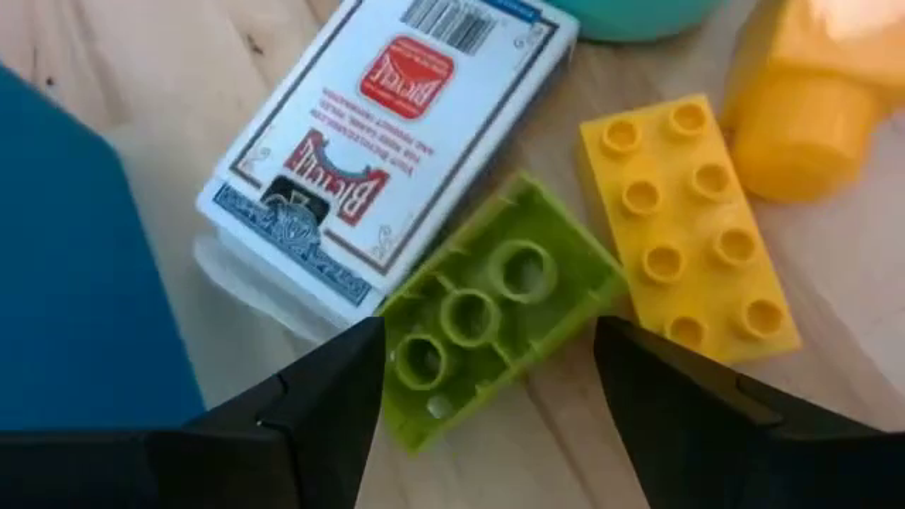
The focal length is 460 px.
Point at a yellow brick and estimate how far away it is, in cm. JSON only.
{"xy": [655, 171], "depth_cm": 10.9}
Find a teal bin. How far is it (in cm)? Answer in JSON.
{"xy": [642, 20], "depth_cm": 12.1}
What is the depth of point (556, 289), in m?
0.105
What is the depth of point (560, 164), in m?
0.132
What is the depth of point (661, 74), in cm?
13.5
